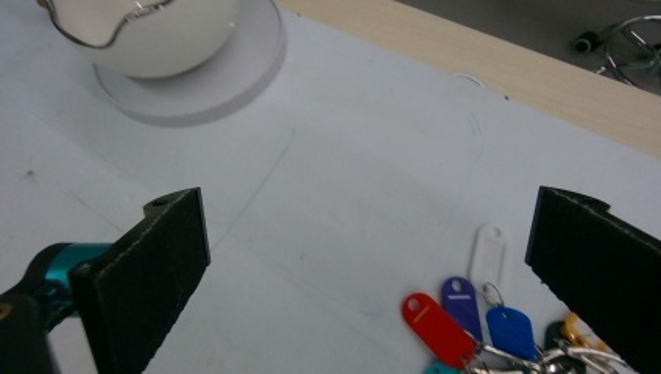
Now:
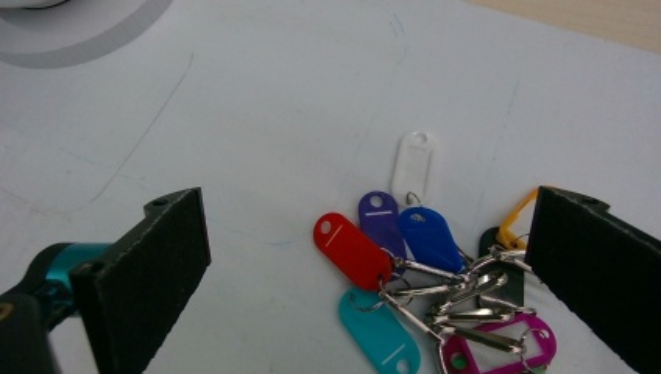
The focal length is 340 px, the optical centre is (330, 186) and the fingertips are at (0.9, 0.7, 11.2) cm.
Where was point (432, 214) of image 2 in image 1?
[520, 315]
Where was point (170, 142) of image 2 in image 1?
[274, 209]
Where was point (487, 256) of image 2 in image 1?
[556, 349]
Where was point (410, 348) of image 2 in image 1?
out of view
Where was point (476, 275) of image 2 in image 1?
[545, 364]
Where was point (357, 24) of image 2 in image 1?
[440, 118]
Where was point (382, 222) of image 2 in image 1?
[463, 305]
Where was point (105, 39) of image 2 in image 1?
[220, 109]
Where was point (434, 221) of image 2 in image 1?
[519, 320]
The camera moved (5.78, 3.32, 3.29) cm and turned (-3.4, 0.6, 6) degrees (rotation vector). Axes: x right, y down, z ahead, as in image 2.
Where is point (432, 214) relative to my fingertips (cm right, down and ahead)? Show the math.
Match in image 1: (520, 315)
Lens distortion: small
With the camera's turn undone = (520, 315) rotated by (3.4, -0.6, -6) degrees = (523, 272)
Parallax in x = 523 - 432 = 91 px
Pixels from centre = 523 - 330 = 193 px
Depth = (focal length * move right - pixels from centre * move ahead) / parallax = (340 * 5.78 - 193 * 3.29) / 91 = (1965.2 - 634.97) / 91 = 1330.23 / 91 = 14.6 cm
Right of the camera = (x - centre x) * depth / focal length = (432 - 330) * 14.6 / 340 = 4.4 cm
Down from the camera = (y - centre y) * depth / focal length = (214 - 186) * 14.6 / 340 = 1.2 cm
Offset = (right, down, depth) - fingertips = (4.4, 1.2, 14.6) - (0.9, 0.7, 11.2) = (3.5, 0.5, 3.4) cm
Between the fingers? no
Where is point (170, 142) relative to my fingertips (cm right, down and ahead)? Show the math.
Match in image 1: (274, 209)
Lens distortion: small
With the camera's turn undone = (274, 209) rotated by (3.4, -0.6, -6) degrees = (272, 195)
Parallax in x = 272 - 170 = 102 px
Pixels from centre = 272 - 330 = -58 px
Depth = (focal length * move right - pixels from centre * move ahead) / parallax = (340 * 5.78 - (-58) * 3.29) / 102 = (1965.2 - (-190.82)) / 102 = 2156.02 / 102 = 21.1 cm
Right of the camera = (x - centre x) * depth / focal length = (170 - 330) * 21.1 / 340 = -9.9 cm
Down from the camera = (y - centre y) * depth / focal length = (142 - 186) * 21.1 / 340 = -2.7 cm
Offset = (right, down, depth) - fingertips = (-9.9, -2.7, 21.1) - (0.9, 0.7, 11.2) = (-10.8, -3.4, 9.9) cm
Between the fingers? no
